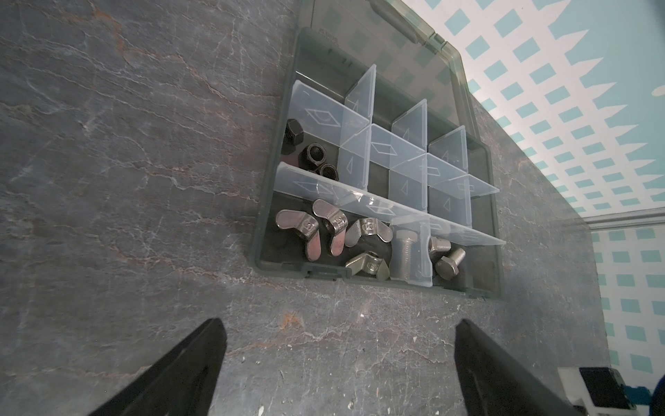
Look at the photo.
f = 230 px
From the fingertips, how far forward (along the gripper axis) is the silver bolt at x=446, y=266?
15.4cm in the pointing direction.
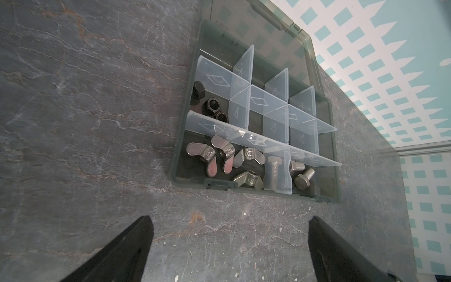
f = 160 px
From the fingertips, how far forward (along the gripper axis) is the silver bolt at x=303, y=178?
15.6cm in the pointing direction.
